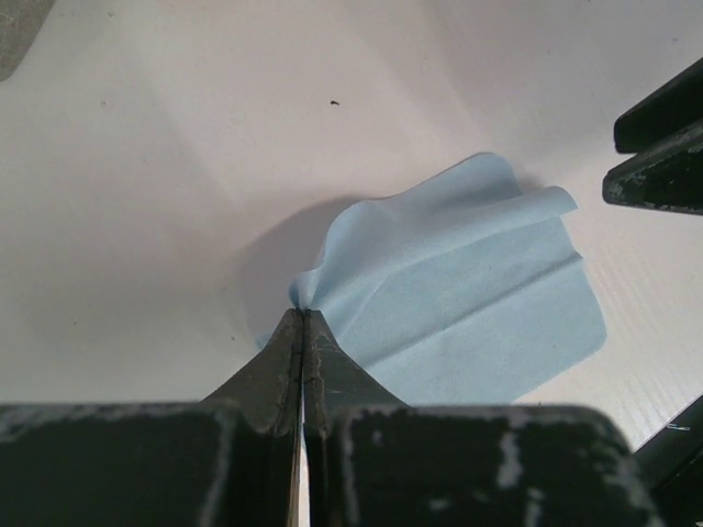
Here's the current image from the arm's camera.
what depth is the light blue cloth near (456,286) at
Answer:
About 19.1 cm
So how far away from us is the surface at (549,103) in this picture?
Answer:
About 20.8 cm
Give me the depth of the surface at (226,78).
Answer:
About 17.2 cm
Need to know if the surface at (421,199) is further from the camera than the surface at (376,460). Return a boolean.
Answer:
True
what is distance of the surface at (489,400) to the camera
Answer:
About 19.3 cm
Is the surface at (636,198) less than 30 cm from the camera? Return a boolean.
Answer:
True
